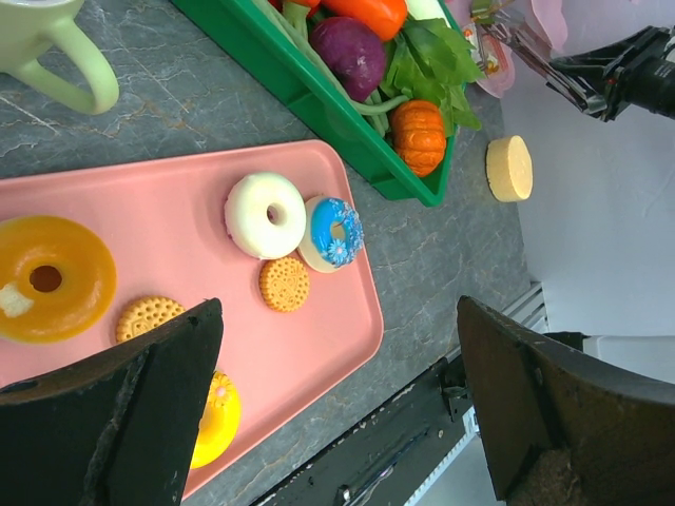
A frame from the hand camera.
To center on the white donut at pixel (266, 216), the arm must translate left.
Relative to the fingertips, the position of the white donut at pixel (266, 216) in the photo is higher.
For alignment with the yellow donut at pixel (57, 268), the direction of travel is left.
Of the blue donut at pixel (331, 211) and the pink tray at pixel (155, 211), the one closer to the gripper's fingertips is the pink tray.
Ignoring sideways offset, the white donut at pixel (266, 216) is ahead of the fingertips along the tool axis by 14.3 cm.
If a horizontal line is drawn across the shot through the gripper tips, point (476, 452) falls below it.
